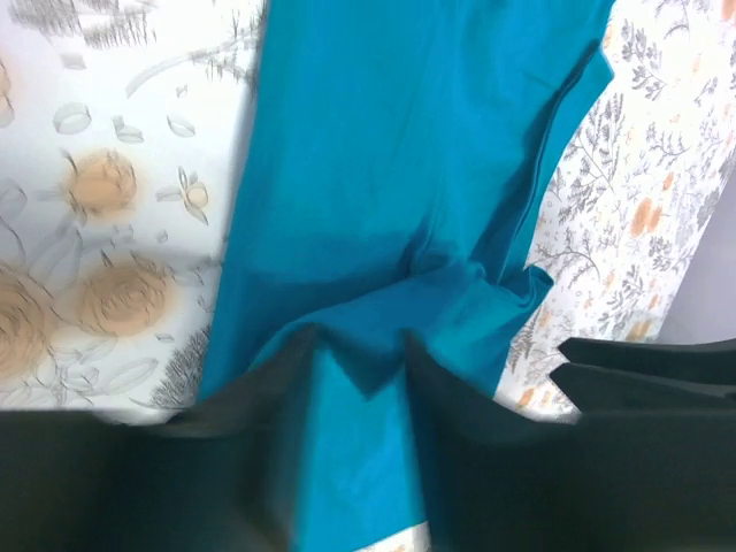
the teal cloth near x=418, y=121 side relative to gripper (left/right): right
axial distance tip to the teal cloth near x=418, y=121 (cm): 9
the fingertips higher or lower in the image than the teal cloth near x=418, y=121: lower
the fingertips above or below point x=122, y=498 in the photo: above
